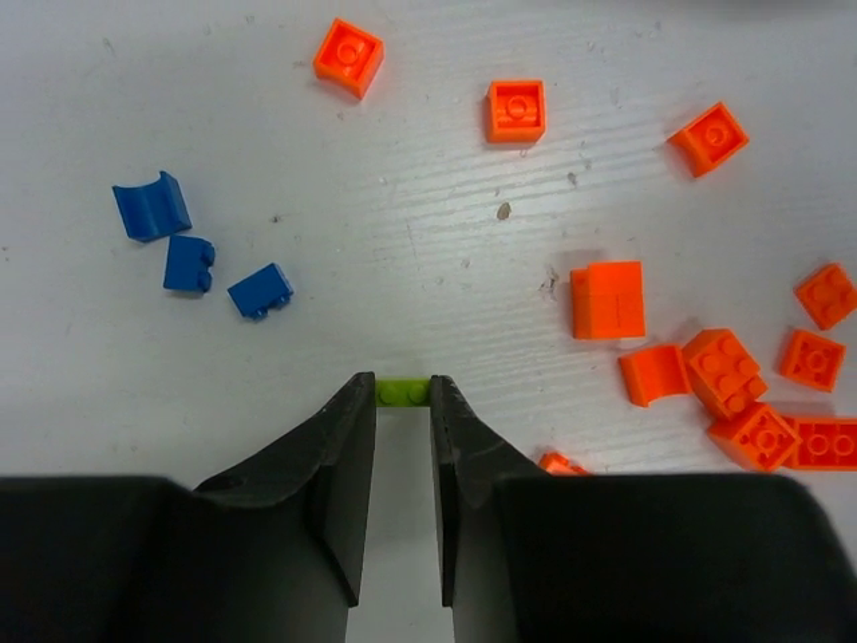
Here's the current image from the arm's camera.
In the camera view, does sliding the small curved orange lego near (x=652, y=371) away from the small blue cube near (x=265, y=288) mean moving it left or right?
Answer:
right
If the small blue cube near (x=265, y=288) slid steadily rightward across the picture while the small curved orange lego near (x=652, y=371) stayed put, would their side-to-side gap shrink at first?
Answer:
yes
